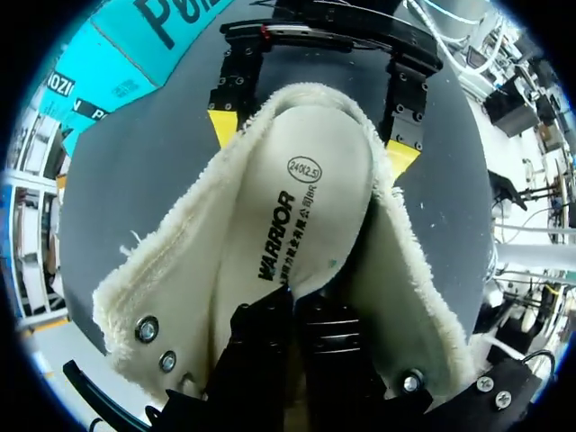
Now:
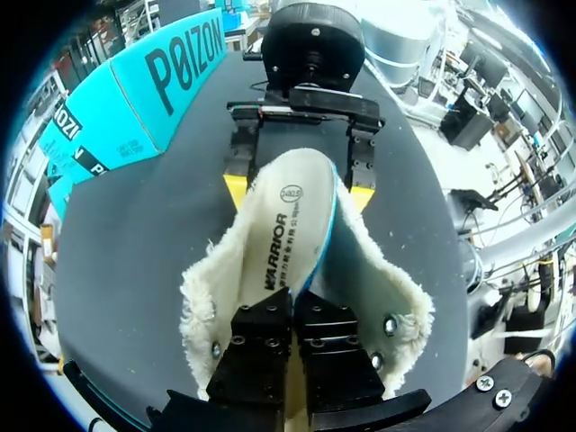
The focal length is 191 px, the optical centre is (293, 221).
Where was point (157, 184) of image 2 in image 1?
[150, 123]
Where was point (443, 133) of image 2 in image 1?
[486, 110]
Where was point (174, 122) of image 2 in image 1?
[175, 55]
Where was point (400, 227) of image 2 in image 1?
[435, 199]
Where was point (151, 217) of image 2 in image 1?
[141, 158]
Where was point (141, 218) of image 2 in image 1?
[133, 160]
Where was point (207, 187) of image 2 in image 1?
[200, 121]
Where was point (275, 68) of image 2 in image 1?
out of view
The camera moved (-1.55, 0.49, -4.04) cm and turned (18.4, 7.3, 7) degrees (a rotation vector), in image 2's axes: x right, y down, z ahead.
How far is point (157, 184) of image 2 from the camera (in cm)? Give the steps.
In image 1: (150, 123)
Lens distortion: too large to triangulate
Estimated depth ≈ 18.1 cm
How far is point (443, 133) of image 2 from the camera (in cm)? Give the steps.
In image 1: (486, 110)
Lens distortion: too large to triangulate
Estimated depth ≈ 140.3 cm
